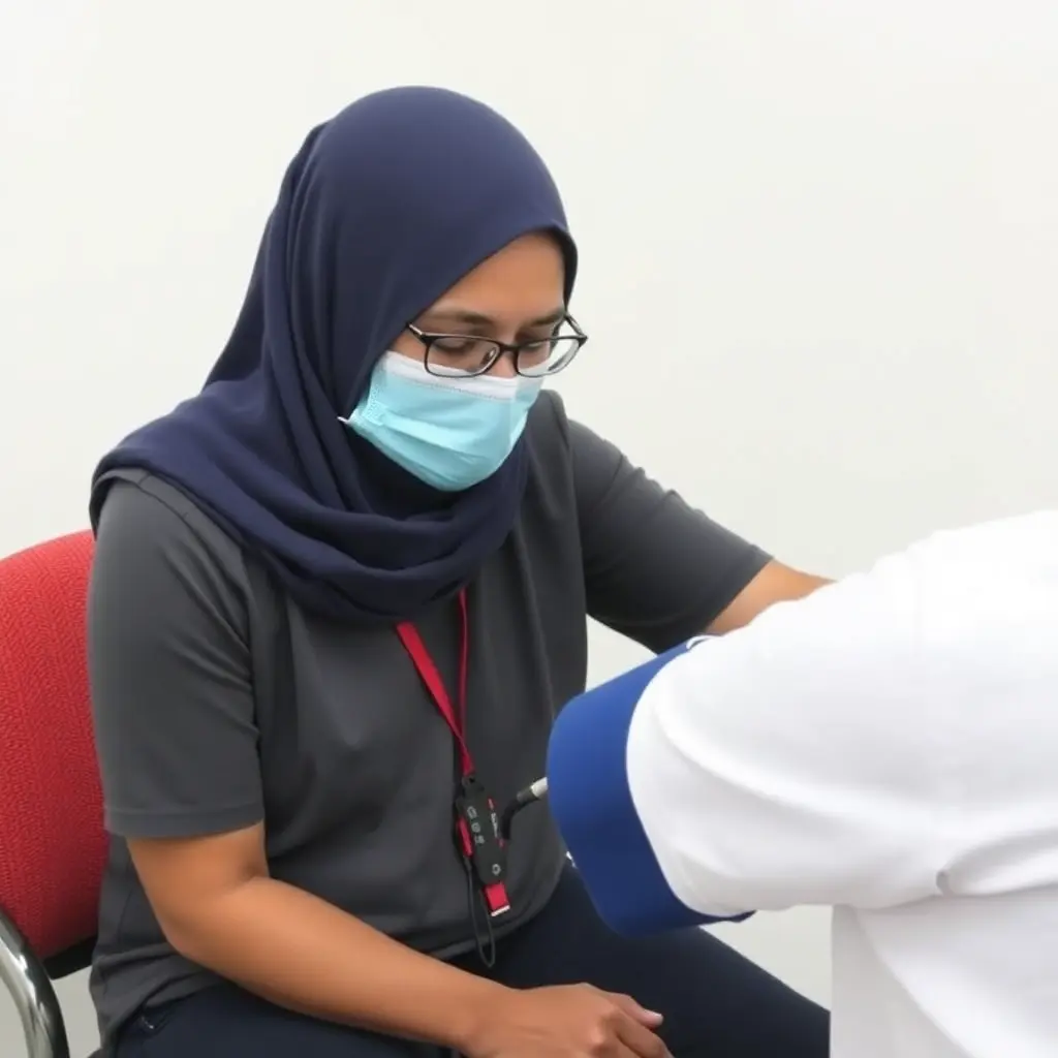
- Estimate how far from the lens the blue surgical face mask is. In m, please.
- approx. 1.34 m
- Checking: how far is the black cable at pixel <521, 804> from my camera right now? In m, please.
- approx. 1.35 m
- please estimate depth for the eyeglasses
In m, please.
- approx. 1.34 m
